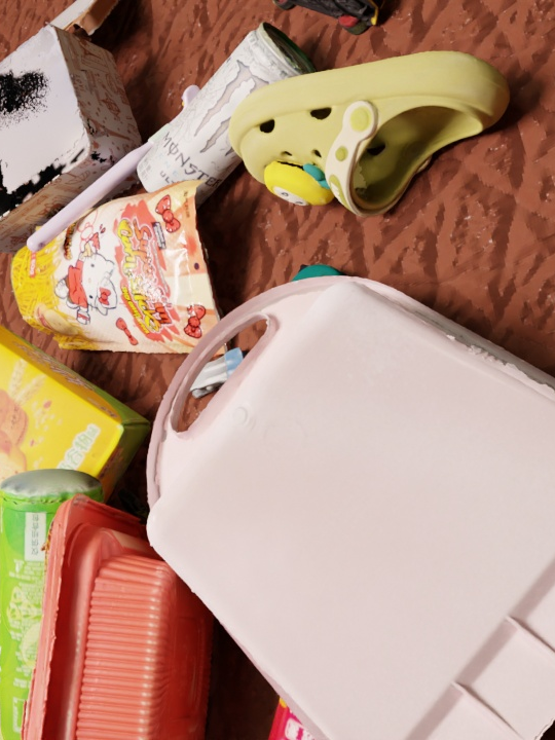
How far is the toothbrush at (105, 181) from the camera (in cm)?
74.3
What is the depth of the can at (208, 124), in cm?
70.5
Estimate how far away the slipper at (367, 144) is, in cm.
58.5
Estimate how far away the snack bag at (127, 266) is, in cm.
73.9
